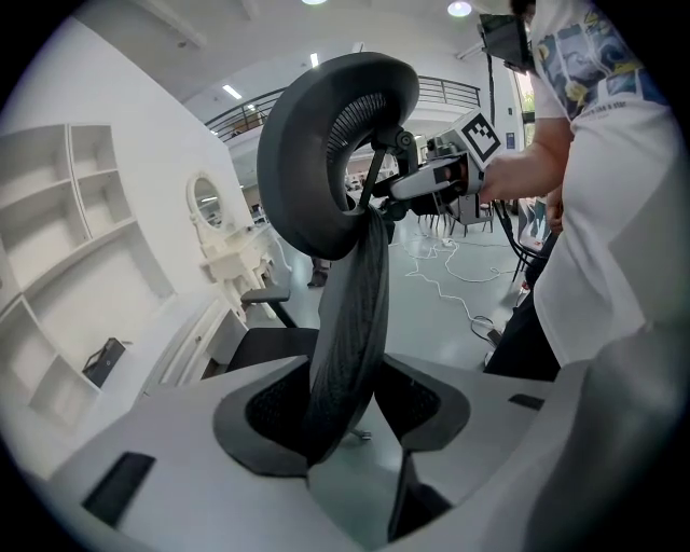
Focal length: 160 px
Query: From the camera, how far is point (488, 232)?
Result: 2.20 m
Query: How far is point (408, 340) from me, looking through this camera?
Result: 1.12 m
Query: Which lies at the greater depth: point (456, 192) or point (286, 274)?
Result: Point (286, 274)
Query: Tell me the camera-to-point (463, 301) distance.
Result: 1.25 m
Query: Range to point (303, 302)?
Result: 1.72 m
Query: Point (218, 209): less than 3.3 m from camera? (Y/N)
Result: Y
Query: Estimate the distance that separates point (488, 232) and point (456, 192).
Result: 3.14 m
